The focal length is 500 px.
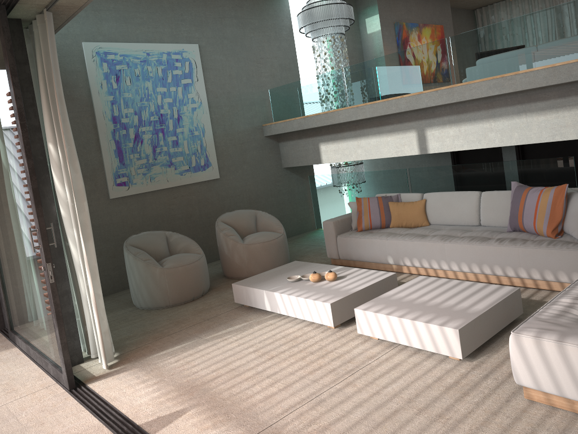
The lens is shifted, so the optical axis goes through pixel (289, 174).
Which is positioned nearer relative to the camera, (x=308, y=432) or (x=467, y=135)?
(x=308, y=432)

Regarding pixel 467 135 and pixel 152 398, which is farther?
pixel 467 135

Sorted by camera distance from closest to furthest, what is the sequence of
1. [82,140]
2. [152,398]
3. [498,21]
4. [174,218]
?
[152,398]
[82,140]
[174,218]
[498,21]

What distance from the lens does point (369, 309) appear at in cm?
382

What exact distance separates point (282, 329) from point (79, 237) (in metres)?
1.89

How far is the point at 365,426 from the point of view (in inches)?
108

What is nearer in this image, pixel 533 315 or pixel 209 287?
pixel 533 315

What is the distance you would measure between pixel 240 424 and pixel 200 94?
5396mm

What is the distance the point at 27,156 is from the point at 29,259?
1000 millimetres

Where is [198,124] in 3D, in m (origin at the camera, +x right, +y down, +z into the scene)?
(-1.35, -0.76, 7.47)

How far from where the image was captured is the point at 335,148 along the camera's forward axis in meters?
7.55

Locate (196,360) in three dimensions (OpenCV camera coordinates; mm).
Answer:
(-743, 1481, 3994)

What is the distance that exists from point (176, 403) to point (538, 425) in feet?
7.17

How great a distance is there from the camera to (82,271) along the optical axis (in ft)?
14.0

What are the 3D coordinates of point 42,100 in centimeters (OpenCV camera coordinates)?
(-206, -62, 416)

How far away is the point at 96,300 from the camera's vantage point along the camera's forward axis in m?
4.12

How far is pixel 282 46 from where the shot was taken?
8.67m

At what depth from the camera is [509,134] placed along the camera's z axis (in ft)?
18.2

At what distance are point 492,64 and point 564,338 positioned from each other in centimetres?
365

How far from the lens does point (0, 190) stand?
4.57 m

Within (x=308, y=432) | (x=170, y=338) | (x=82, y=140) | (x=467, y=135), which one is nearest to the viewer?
(x=308, y=432)

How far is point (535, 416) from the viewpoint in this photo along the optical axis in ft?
8.56

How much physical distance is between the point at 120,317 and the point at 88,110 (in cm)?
270
